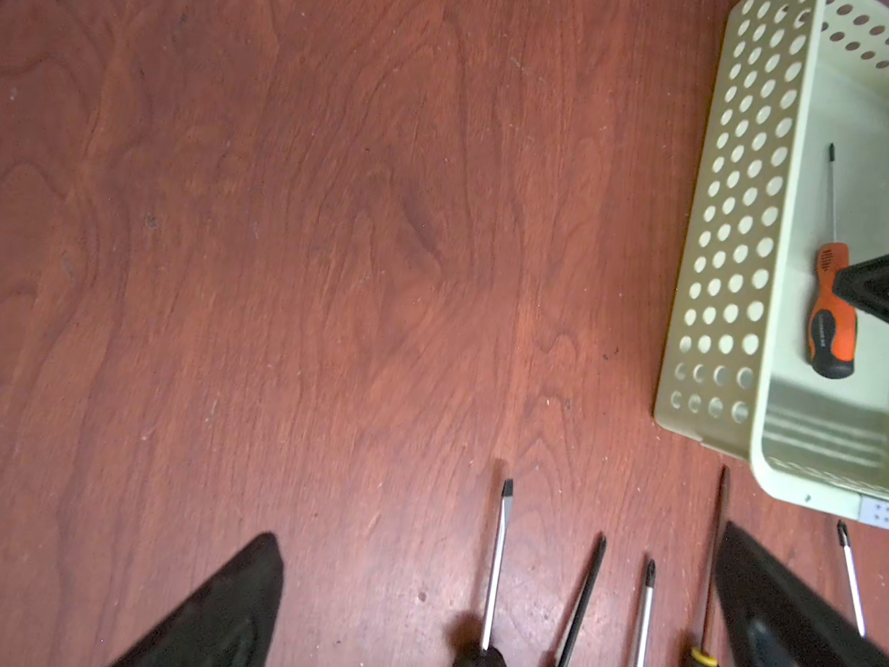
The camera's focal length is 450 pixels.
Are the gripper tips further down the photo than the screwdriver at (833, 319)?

yes

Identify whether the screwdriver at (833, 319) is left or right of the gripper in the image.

right

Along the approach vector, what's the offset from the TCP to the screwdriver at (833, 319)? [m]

0.181

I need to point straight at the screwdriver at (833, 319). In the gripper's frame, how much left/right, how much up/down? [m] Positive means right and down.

[0.209, 0.058]

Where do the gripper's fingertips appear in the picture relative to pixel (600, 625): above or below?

above

